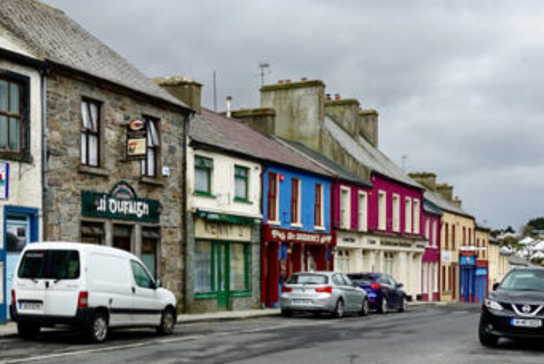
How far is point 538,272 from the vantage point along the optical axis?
17.8 meters

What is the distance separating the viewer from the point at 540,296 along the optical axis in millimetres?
16697

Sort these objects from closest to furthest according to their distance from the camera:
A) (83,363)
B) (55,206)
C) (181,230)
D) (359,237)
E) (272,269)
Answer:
1. (83,363)
2. (55,206)
3. (181,230)
4. (272,269)
5. (359,237)

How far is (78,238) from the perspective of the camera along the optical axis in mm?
23480

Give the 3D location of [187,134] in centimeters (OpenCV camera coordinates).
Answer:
(-281, -156, 2942)

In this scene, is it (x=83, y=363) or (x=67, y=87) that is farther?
(x=67, y=87)

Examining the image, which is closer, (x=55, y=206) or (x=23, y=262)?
(x=23, y=262)

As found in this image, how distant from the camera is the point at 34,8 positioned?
2691cm

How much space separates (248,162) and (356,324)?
1096cm

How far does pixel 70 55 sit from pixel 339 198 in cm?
1988

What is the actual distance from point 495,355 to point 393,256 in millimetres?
34301

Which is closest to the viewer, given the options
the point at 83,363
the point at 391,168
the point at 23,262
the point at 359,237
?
the point at 83,363

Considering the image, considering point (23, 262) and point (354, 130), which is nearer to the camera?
point (23, 262)

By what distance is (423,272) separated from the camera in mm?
54916

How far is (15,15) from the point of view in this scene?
24.7 m

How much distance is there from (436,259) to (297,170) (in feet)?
74.6

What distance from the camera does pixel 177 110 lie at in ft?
94.7

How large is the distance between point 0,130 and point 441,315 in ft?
54.2

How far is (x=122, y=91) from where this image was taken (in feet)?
84.2

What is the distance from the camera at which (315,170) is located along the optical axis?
39.3m

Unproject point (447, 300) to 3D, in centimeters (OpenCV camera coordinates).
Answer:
(1155, 786, 5888)

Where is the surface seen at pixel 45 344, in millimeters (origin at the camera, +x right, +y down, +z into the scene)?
(-4269, 3050, 16398)

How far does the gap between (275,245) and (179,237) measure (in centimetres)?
787
